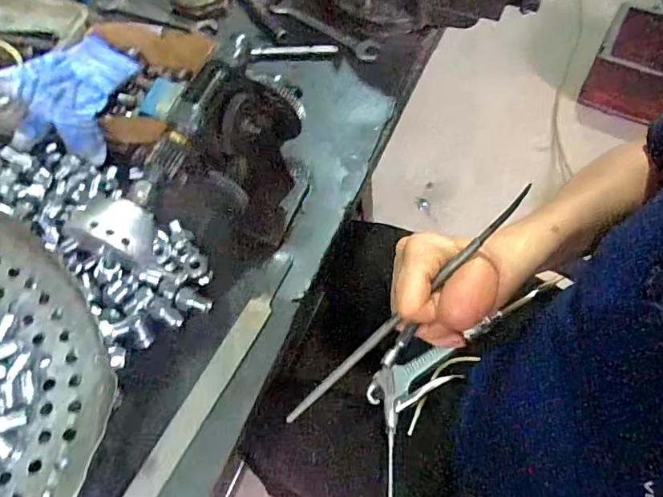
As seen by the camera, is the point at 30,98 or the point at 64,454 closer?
the point at 64,454

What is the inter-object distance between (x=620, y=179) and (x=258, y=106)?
31.0cm

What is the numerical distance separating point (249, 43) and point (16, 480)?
36.9 centimetres

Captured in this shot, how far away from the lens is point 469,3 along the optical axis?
58.4 centimetres

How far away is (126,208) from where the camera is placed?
0.313 metres

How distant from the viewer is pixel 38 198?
0.507m

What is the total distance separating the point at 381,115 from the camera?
0.577 m

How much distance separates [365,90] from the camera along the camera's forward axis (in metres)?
0.600

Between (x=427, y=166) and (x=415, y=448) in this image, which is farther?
(x=427, y=166)

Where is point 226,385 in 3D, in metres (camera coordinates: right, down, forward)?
(-0.093, 0.122, 0.436)

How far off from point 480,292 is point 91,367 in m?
0.314

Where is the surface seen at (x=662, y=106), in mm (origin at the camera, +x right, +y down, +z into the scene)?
(897, -386, 1235)

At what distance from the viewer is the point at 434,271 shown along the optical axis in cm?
29.3

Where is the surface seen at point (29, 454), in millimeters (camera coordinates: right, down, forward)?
(-224, 153, 375)

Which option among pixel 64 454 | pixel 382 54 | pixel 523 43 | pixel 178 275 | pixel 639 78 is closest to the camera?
pixel 64 454

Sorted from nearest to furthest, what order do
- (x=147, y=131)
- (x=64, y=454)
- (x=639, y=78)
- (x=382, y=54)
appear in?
(x=64, y=454) < (x=147, y=131) < (x=382, y=54) < (x=639, y=78)

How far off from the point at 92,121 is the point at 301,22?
291mm

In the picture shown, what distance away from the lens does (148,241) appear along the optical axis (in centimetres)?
31.1

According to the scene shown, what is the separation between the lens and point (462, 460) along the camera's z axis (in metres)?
0.490

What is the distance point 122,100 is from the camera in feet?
1.873

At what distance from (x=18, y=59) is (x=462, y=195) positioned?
946mm

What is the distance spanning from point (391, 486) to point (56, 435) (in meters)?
0.319

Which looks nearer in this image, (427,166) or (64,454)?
(64,454)
